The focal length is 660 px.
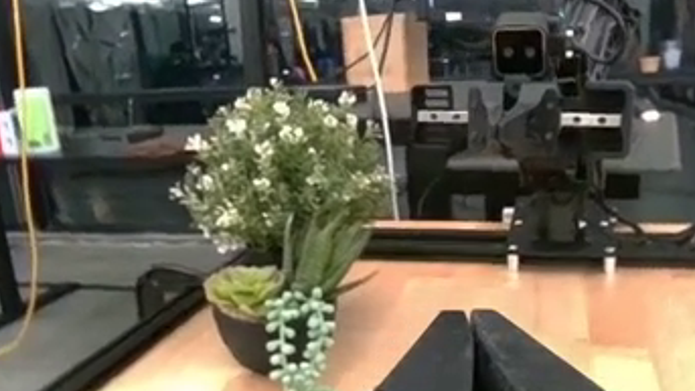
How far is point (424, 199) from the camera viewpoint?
1.098 meters

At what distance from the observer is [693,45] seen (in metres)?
3.168

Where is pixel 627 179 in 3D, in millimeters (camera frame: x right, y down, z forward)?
(421, -24, 956)

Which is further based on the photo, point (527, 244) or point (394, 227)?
point (394, 227)

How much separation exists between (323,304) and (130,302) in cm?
260.8

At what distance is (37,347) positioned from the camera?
2530mm

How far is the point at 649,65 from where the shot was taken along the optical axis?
324.6cm

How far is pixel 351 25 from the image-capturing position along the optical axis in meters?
1.354

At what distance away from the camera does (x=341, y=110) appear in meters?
0.603

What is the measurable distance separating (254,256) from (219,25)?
3.237 m

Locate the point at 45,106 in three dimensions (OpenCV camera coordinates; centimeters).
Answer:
(-100.8, -29.6, 230.6)

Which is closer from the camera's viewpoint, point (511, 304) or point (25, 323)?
point (511, 304)

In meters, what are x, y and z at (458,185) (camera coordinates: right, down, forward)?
(0.185, -0.016, 1.074)

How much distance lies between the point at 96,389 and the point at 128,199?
3.513m

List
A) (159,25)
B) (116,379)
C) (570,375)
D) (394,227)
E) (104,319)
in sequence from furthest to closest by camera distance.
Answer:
(159,25), (104,319), (394,227), (116,379), (570,375)

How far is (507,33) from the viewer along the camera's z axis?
1.822ft

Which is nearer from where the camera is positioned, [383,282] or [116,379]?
[116,379]

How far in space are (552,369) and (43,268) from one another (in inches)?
149.44

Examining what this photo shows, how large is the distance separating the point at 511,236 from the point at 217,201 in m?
0.353

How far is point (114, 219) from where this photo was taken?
391.9 centimetres

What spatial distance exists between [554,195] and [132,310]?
8.027 feet

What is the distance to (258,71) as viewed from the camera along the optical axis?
1.296 m

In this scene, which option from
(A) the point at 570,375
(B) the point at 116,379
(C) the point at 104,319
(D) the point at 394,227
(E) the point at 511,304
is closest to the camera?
(A) the point at 570,375
